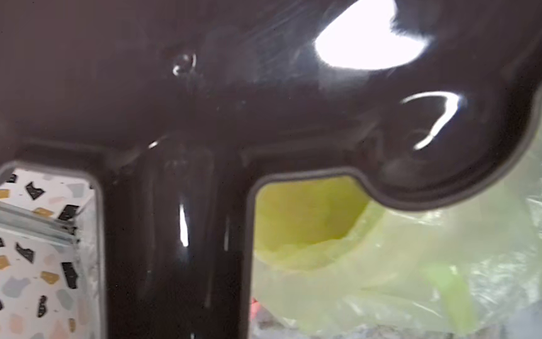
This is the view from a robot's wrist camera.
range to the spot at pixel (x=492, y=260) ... 9.5 inches
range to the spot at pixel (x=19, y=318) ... 23.9 inches
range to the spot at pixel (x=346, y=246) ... 8.5 inches
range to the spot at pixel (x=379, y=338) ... 18.0 inches
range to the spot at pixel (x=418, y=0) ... 3.3 inches
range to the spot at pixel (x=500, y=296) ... 10.1 inches
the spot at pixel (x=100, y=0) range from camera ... 2.9 inches
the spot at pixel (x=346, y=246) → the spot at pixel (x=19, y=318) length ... 24.1 inches
